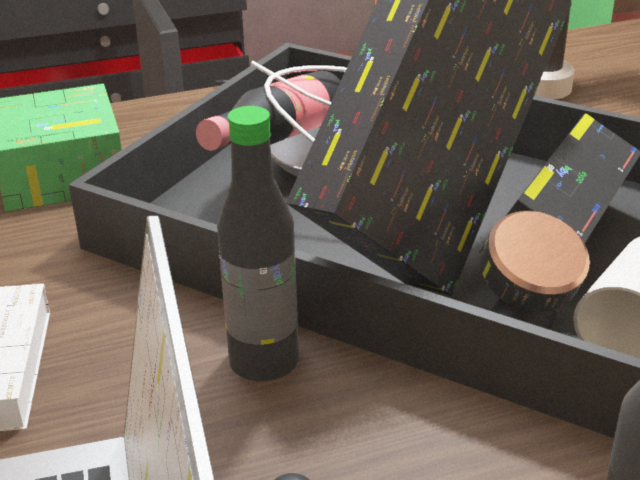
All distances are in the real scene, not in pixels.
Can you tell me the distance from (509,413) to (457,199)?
0.642ft

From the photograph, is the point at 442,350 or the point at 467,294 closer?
the point at 442,350

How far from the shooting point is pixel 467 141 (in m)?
0.859

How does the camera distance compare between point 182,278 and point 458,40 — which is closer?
point 458,40

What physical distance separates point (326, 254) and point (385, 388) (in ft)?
0.647

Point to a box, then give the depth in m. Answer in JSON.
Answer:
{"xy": [426, 130], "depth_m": 0.819}

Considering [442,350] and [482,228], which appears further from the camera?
[482,228]

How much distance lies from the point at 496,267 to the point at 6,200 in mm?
540

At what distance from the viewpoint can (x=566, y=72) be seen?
4.054ft

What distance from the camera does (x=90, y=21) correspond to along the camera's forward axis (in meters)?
2.423

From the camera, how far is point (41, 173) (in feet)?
3.390

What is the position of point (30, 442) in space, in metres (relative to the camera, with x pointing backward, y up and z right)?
(-0.760, -0.158, -0.225)

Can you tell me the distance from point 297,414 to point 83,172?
1.359 feet

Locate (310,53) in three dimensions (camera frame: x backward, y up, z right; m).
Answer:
(-1.205, 0.230, -0.012)

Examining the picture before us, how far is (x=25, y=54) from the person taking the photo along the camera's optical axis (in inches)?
99.11

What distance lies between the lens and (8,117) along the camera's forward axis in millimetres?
1067

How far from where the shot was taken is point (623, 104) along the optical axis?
123.6cm

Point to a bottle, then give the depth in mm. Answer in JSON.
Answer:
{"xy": [286, 100], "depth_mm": 1006}

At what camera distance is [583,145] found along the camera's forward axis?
95.5 cm
